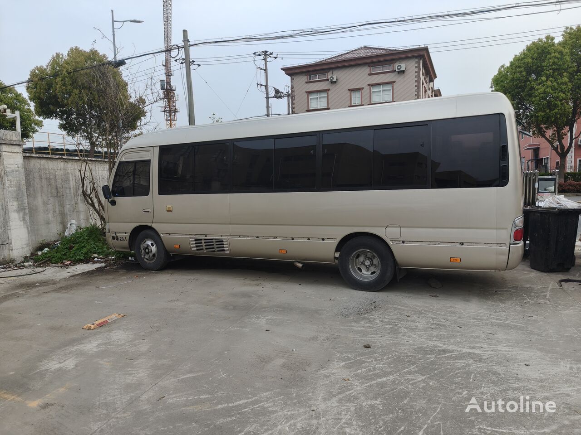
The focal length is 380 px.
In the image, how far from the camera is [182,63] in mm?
15406

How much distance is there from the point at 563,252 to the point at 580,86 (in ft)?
89.1

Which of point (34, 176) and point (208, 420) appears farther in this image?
point (34, 176)

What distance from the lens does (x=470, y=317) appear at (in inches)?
199

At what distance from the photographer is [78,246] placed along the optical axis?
1003 centimetres

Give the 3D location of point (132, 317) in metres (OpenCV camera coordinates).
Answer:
(-2.23, 1.42, 5.38)

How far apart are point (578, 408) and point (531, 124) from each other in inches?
1311

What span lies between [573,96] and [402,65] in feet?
41.2

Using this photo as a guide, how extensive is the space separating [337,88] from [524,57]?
14058 mm

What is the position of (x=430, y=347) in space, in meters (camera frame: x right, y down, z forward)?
(1.53, 1.42, 4.13)

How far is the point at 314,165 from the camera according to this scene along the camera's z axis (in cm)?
648

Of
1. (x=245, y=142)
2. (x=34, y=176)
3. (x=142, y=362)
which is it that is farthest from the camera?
(x=34, y=176)

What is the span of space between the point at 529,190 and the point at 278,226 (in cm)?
644

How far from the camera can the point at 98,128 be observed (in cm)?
1170

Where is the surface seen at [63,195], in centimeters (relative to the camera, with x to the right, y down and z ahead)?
(-683, -65, 1141)

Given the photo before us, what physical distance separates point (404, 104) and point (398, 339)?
3.56 meters

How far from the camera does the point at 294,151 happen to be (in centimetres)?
666

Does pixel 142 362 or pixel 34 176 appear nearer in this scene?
pixel 142 362

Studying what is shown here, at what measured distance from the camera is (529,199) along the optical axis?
9.16m

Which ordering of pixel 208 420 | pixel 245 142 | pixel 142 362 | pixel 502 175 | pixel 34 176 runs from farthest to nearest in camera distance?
pixel 34 176
pixel 245 142
pixel 502 175
pixel 142 362
pixel 208 420

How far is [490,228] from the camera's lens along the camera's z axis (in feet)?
17.6

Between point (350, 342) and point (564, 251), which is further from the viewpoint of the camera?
point (564, 251)

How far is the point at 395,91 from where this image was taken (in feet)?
98.8
